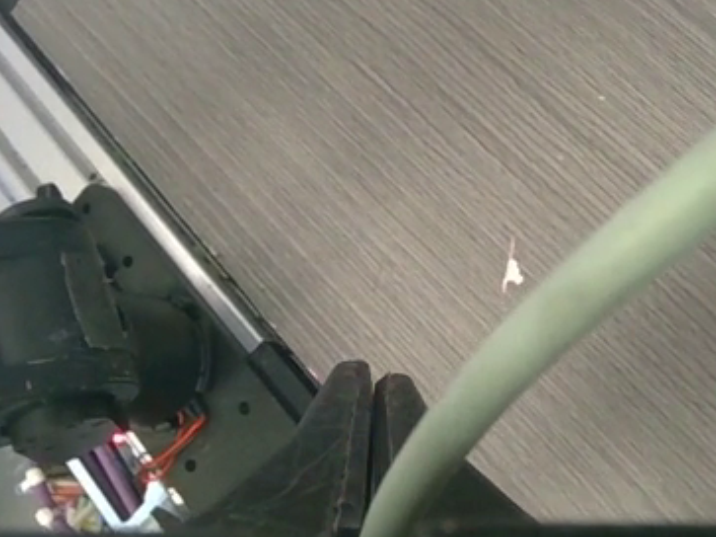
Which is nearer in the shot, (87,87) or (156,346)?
(156,346)

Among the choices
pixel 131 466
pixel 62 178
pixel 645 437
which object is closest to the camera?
pixel 645 437

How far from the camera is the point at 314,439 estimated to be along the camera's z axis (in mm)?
107

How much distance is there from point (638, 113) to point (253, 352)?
20.5 centimetres

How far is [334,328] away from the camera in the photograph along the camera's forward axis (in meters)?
0.398

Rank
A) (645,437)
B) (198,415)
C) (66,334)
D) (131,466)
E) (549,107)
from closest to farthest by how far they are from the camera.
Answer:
(66,334) → (645,437) → (549,107) → (198,415) → (131,466)

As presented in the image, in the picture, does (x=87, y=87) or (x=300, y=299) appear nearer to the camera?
(x=300, y=299)

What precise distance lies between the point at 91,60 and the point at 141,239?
0.112 metres

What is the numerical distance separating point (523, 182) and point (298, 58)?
0.431 ft

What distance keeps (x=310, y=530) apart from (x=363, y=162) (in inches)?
13.02

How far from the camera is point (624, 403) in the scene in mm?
343

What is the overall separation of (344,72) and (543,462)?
0.667ft

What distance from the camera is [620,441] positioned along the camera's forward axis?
0.342 meters

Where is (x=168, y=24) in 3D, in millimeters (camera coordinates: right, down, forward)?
(-100, -128, 457)

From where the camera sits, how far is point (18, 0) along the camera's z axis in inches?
19.74

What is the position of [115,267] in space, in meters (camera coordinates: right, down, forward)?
(-0.123, 0.000, 0.437)

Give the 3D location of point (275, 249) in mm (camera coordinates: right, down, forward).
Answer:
(-40, -9, 415)

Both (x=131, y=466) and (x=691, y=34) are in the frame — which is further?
(x=131, y=466)

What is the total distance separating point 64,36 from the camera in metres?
0.485

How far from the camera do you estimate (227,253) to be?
0.426m

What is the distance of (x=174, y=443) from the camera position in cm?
40.3

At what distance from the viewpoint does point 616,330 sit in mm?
348

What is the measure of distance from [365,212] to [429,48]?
0.081 meters
